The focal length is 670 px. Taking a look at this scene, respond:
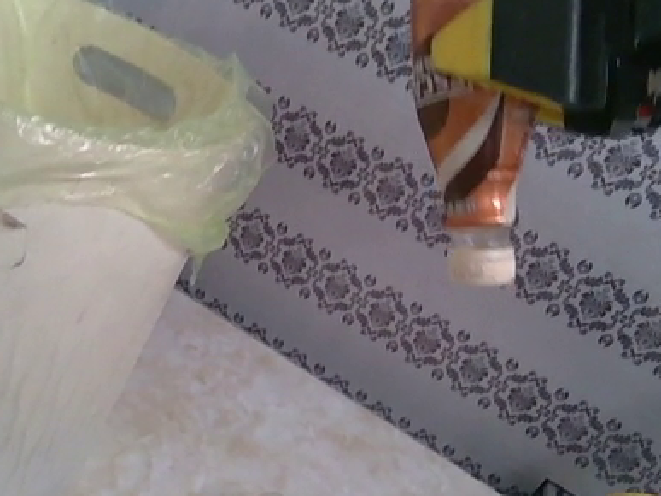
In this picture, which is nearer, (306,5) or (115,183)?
(115,183)

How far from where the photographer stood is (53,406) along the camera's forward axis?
35.5cm

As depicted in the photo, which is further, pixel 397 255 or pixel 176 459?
pixel 397 255

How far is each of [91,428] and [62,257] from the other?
17.0 centimetres

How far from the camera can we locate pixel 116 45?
18.73 inches

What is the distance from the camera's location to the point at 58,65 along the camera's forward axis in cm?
47.8

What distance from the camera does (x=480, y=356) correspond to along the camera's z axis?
759mm

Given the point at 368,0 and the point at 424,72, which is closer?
the point at 424,72

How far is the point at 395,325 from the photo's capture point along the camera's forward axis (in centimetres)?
78.0

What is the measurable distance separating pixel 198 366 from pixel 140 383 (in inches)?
2.96

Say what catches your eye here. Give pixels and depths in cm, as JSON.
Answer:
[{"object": "copper-brown label", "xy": [467, 130], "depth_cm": 32.4}]

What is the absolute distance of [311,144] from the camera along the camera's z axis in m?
0.754

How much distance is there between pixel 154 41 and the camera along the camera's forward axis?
0.472 metres

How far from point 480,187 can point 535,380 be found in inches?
18.77

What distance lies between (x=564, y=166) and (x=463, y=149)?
0.383 metres

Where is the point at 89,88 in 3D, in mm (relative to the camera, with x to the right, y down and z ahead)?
(-178, -119, 486)

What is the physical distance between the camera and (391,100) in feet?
2.348

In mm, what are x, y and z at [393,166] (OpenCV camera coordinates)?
(66, -86, 733)
